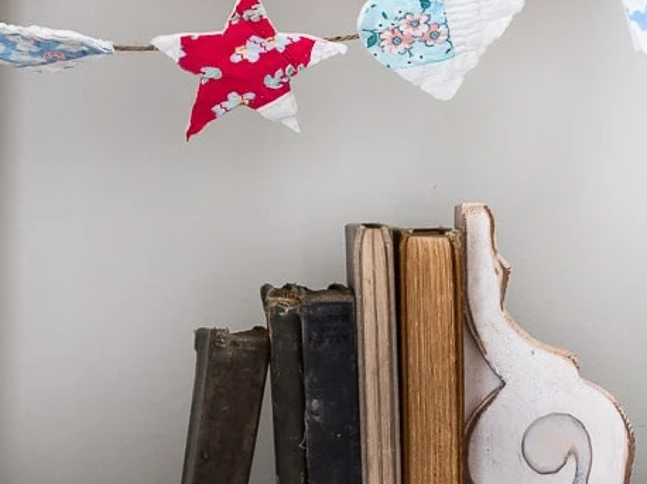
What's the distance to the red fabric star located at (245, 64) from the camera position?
Around 36.0 inches.

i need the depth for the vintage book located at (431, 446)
Around 37.8 inches.

